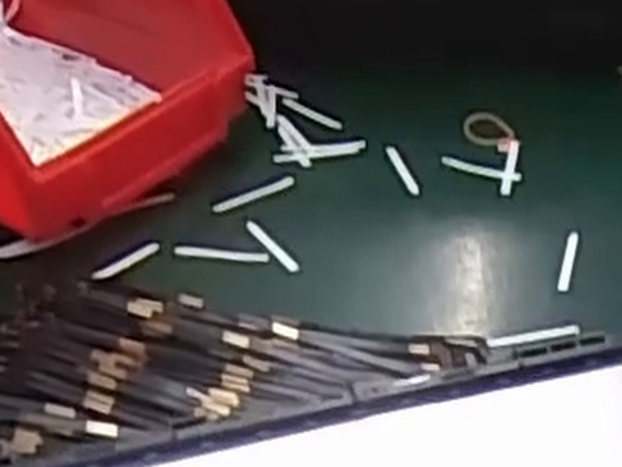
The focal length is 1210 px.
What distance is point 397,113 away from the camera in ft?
1.602

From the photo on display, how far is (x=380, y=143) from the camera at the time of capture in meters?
0.464

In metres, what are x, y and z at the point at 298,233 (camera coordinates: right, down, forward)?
(-0.004, 0.000, 0.425)

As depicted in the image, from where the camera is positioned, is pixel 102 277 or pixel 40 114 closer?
pixel 102 277

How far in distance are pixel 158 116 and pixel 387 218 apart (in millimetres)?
87

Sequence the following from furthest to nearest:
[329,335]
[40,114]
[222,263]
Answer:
[40,114], [222,263], [329,335]

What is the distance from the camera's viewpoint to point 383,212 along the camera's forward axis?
43.8 cm

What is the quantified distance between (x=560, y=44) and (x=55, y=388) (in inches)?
10.10

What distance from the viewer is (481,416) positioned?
0.689 ft

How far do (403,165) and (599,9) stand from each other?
11.8 centimetres

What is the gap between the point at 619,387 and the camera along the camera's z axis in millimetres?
213

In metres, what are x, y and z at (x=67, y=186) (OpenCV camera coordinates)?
(-0.077, -0.015, 0.402)

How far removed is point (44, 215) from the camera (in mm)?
410

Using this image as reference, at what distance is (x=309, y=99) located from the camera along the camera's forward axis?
497mm

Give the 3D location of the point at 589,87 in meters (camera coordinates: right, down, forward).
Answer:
(0.118, -0.062, 0.506)

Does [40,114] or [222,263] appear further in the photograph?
[40,114]

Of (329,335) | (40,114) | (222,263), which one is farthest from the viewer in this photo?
(40,114)

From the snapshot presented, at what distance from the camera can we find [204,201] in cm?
44.0

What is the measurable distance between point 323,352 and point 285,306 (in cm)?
2.8

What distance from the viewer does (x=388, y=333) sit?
14.89 inches

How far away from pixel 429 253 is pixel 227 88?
100mm

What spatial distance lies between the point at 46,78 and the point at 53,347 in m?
0.154

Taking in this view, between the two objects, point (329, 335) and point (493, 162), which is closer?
point (329, 335)
